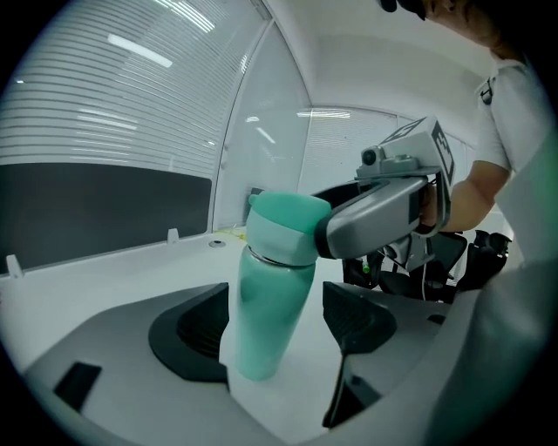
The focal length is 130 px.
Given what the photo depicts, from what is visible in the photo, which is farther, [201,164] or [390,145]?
[201,164]

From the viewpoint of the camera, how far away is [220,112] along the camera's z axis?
0.459 metres

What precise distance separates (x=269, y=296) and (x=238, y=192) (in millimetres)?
715

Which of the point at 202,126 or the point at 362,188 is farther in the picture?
the point at 202,126

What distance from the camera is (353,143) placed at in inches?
53.87

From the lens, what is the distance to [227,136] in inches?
20.98

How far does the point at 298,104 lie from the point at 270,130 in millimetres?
707

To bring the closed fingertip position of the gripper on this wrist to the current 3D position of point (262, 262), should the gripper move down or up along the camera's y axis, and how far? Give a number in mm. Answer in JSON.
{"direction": "up", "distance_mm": 26}

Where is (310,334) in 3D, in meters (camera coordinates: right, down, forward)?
(0.059, 0.209, 0.195)

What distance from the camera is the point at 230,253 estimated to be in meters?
0.448

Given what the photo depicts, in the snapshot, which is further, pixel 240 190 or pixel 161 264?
pixel 240 190

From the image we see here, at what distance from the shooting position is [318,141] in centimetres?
152.9

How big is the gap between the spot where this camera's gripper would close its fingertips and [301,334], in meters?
0.176

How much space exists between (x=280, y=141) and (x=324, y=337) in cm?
119.7

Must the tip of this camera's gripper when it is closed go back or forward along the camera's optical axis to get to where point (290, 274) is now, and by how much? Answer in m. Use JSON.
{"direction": "back", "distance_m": 0.027}

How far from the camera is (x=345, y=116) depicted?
1.343 meters

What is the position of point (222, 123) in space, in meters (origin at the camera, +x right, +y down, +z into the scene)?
(-0.254, -0.447, 0.492)

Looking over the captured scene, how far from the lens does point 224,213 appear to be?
2.171 feet

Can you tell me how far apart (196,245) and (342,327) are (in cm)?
51.4

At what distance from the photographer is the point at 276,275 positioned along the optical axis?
7.9 centimetres

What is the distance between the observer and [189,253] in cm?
37.7

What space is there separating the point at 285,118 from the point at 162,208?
114.1 cm

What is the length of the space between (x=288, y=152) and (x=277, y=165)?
0.813ft

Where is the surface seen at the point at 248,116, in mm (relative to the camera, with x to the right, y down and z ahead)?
(-170, -585, 609)

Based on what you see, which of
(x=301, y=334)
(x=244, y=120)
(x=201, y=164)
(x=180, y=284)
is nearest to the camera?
(x=301, y=334)

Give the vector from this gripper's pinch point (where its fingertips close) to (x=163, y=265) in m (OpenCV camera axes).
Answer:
(-0.319, 0.066, 0.170)

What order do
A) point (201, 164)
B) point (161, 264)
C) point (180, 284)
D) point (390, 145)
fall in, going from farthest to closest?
1. point (201, 164)
2. point (161, 264)
3. point (180, 284)
4. point (390, 145)
